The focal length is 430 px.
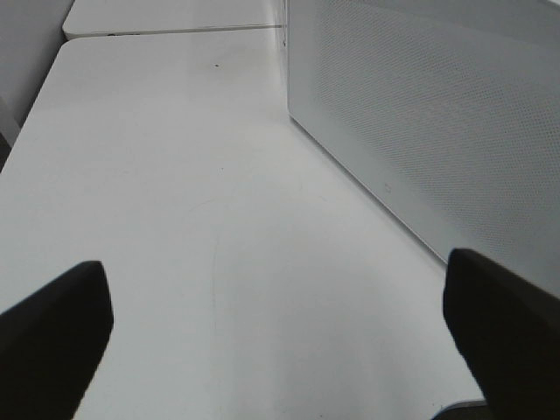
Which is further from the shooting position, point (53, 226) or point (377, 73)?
point (53, 226)

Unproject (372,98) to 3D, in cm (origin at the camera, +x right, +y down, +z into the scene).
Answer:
(8.6, -8.4, 39.4)

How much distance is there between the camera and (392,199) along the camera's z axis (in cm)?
43.8

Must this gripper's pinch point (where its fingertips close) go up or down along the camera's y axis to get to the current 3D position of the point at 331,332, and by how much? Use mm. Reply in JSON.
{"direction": "down", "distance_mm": 91}

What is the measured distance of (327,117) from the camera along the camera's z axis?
0.477 meters

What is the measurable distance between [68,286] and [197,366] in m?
0.287

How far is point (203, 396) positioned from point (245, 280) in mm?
106

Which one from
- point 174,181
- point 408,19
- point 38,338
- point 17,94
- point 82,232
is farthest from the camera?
point 17,94

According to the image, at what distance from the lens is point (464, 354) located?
11.3 cm

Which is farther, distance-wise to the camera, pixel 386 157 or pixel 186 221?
pixel 186 221

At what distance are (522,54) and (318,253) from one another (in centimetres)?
24.6

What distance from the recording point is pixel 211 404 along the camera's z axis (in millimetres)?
339

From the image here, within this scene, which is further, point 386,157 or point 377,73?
point 386,157

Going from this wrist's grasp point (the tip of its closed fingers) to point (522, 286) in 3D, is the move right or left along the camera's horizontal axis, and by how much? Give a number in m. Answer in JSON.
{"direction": "right", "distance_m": 0.054}

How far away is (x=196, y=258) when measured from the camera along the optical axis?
0.427 meters

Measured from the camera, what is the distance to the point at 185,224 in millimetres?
455

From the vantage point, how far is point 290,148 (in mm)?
526

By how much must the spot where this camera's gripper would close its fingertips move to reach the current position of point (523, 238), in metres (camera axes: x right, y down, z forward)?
(0.175, 0.002, 0.190)

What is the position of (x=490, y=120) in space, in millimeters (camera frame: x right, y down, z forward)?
(143, -48, 294)

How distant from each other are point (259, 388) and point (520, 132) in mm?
267

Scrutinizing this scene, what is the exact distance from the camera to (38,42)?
0.663 metres

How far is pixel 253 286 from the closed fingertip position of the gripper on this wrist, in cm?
29.1

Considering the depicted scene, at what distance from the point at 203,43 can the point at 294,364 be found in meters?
0.519

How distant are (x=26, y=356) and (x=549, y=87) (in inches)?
10.92

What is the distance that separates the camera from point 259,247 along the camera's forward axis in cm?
43.4

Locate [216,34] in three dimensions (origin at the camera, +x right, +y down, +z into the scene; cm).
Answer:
(-10.0, -25.4, 70.5)

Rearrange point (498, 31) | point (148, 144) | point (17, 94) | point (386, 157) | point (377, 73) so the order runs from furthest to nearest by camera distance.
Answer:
point (17, 94), point (148, 144), point (386, 157), point (377, 73), point (498, 31)
